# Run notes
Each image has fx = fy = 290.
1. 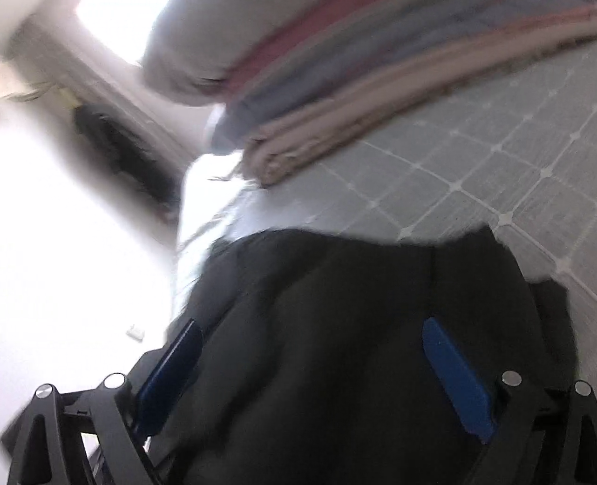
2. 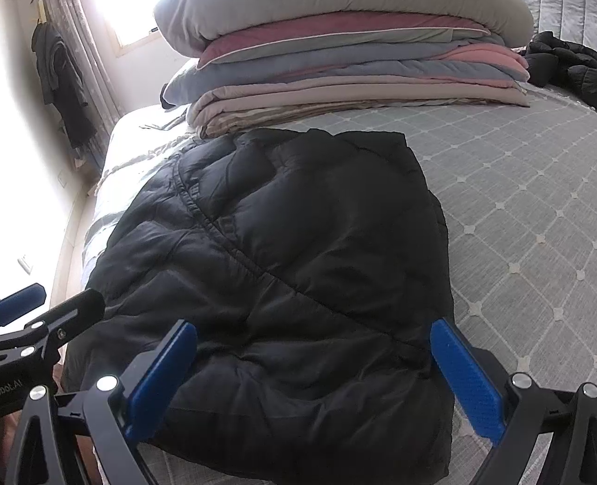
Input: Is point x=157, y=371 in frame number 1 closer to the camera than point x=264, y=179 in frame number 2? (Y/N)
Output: Y
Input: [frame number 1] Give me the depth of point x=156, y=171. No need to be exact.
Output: 188 centimeters
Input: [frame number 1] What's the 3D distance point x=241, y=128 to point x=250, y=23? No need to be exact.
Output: 21 centimeters
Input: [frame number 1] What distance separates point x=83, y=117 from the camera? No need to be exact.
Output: 150 centimeters
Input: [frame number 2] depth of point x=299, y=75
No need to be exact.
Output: 57 centimeters
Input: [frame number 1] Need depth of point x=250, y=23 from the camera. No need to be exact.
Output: 38 centimeters
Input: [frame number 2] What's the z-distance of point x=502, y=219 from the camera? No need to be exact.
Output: 29 centimeters
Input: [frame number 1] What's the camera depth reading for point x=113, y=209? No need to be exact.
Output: 164 centimeters
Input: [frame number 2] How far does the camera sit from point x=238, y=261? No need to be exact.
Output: 18 centimeters
